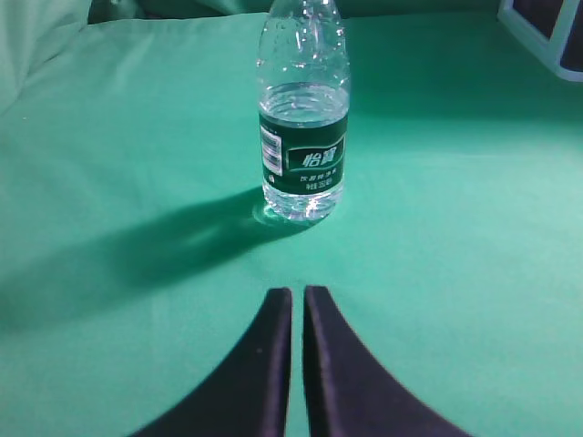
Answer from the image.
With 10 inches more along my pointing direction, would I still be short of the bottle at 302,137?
No.
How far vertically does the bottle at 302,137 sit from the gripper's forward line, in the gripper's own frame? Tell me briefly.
Go 0.5 inches up.
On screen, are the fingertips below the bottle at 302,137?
Yes.
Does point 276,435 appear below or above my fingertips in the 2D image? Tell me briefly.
In the 2D image, point 276,435 is below the fingertips.
